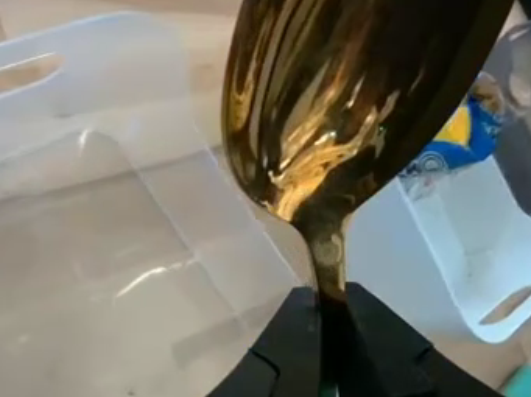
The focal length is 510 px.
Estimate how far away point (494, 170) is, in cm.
36.2
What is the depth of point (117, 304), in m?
0.250
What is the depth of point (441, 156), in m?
0.262
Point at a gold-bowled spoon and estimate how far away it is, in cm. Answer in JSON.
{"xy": [363, 59], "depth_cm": 8.9}
